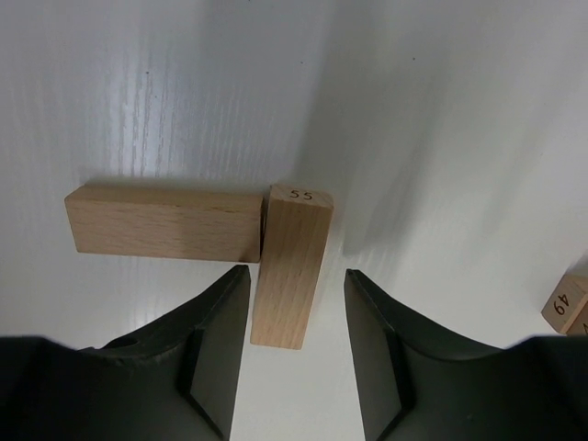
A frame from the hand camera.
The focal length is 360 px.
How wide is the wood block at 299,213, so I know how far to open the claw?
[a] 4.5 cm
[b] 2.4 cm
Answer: [b] 2.4 cm
